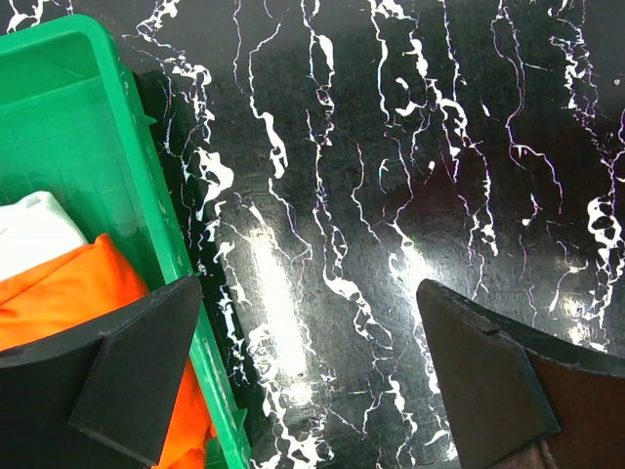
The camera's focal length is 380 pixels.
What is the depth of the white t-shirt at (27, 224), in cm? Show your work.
Real size ≈ 4.8 cm
Edge pixels: (18, 202), (44, 262)
Size in the image = sqrt((44 - 18)^2 + (262 - 202)^2) = 65 px
Depth = focal length * real size / size in the image = 380 * 4.8 / 65 = 28.1 cm
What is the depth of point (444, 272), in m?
0.315
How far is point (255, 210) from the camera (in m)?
0.312
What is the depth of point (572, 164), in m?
0.302
